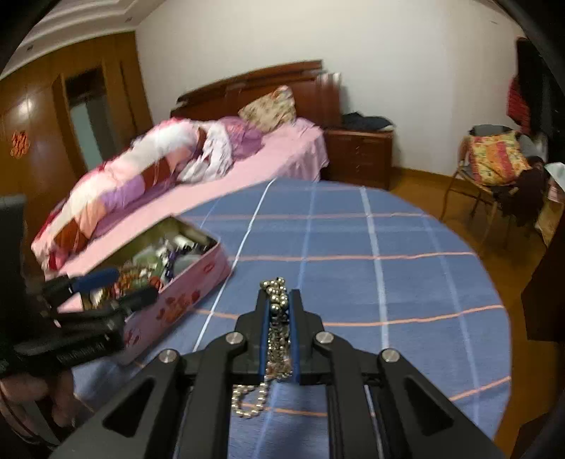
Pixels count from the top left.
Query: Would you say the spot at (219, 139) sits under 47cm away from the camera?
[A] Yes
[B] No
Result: B
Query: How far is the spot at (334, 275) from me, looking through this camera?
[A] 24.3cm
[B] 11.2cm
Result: A
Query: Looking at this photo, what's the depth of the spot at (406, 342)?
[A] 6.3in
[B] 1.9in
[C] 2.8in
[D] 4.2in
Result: A
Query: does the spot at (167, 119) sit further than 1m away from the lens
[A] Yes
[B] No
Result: A
